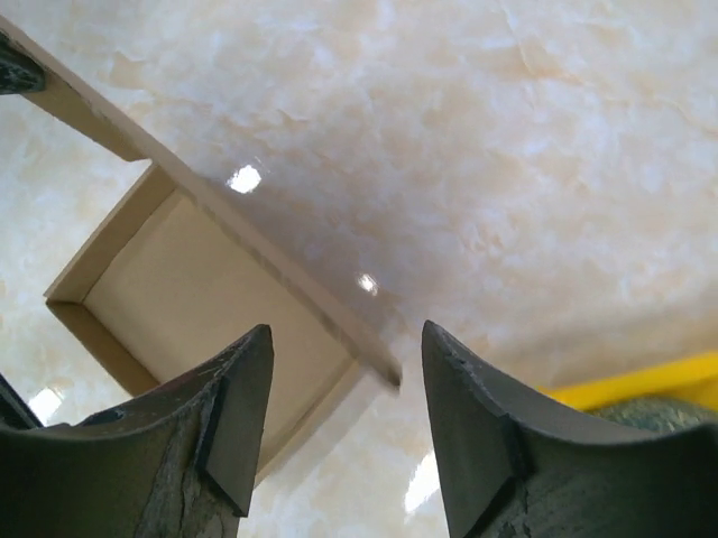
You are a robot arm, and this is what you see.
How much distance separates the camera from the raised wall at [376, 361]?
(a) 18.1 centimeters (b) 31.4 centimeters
(b) 31.4 centimeters
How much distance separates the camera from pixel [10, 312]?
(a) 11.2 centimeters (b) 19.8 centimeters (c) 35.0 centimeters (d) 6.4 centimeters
(c) 35.0 centimeters
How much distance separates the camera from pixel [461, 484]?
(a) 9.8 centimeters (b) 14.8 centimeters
(a) 9.8 centimeters
